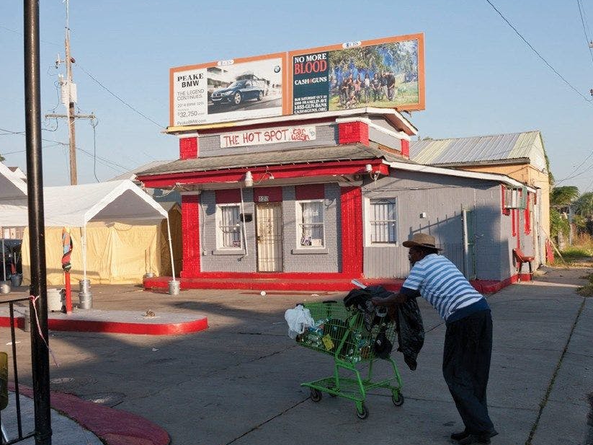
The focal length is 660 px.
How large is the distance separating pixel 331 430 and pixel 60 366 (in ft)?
16.5

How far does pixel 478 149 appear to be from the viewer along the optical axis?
30175 mm

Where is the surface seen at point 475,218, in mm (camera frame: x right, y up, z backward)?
(4789, 97, -17647)

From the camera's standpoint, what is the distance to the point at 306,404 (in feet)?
23.0

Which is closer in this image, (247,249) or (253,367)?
(253,367)

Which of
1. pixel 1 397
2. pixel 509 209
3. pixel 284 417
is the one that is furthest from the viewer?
pixel 509 209

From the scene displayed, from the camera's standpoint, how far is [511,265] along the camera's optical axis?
19253 mm

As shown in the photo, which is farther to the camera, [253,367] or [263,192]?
[263,192]

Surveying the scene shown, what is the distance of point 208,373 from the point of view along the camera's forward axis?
866cm

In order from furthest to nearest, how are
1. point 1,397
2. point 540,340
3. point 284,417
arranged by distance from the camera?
point 540,340
point 284,417
point 1,397

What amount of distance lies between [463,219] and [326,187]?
426 centimetres

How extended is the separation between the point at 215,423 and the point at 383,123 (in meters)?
16.2

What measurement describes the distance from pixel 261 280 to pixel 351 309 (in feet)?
43.8

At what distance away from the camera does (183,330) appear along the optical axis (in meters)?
12.0

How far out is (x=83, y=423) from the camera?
607 centimetres

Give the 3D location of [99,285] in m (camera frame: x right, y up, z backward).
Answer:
(-7.18, -2.31, -23.79)

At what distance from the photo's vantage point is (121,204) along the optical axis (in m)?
18.8

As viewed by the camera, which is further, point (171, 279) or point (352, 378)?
point (171, 279)

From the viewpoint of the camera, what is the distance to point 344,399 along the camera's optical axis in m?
7.18

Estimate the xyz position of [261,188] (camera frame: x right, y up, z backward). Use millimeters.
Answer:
(-1099, 1053, -20342)

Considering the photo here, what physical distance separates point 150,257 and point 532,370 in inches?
693

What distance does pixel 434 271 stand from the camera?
231 inches

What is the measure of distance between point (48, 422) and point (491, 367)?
591cm
